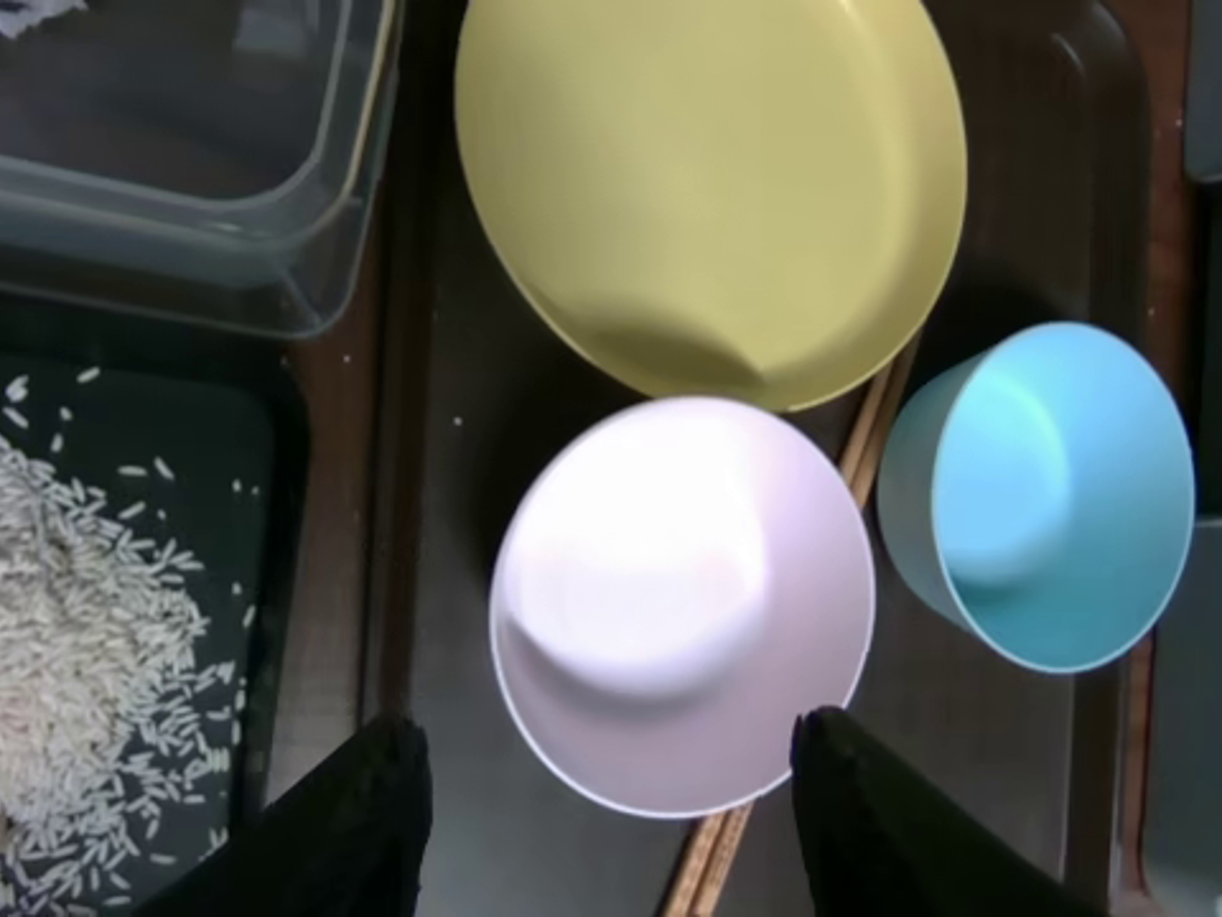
1. Taking x to grow rightward, would the offset dx = x_object - x_centre for the black tray at pixel (194, 403) be negative or positive?
negative
2. Which half of the frame is the worse place to drop a tool that must not touch the light-blue bowl at pixel (1037, 467), left or right?
right
3. To remove the light-blue bowl at pixel (1037, 467) from the shot by discarding one half, right or left, which half goes?
right
